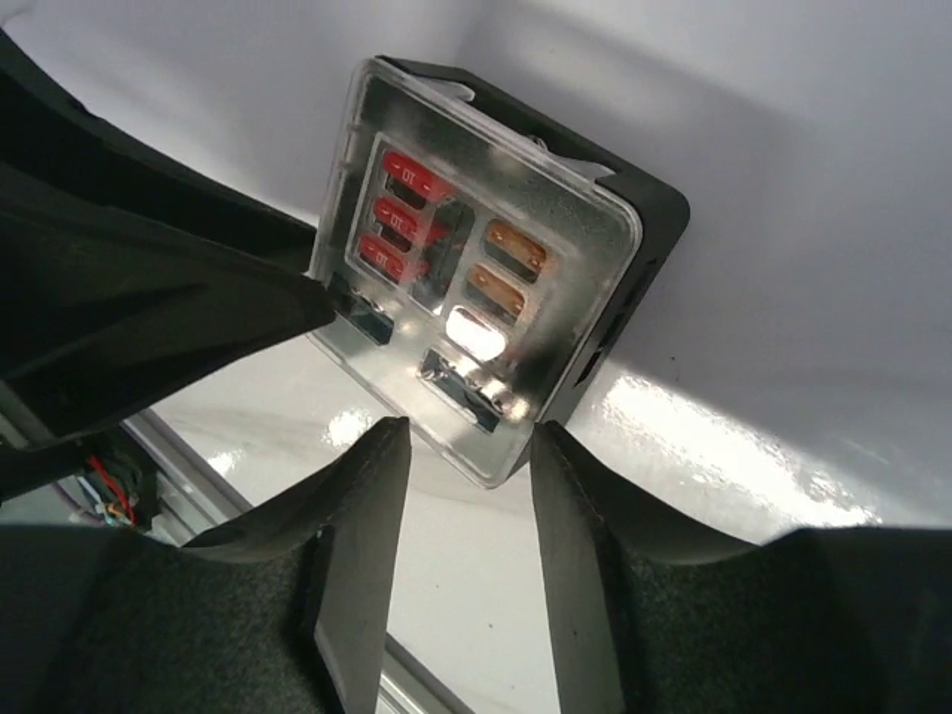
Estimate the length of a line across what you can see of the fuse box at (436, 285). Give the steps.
True size ≈ 9.0 cm
Endpoints: (372, 390), (542, 115)
Size in the image = √((542 − 372)² + (390 − 115)²) = 323 px
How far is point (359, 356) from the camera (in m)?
0.175
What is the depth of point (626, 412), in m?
0.172
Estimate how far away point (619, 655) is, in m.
0.062
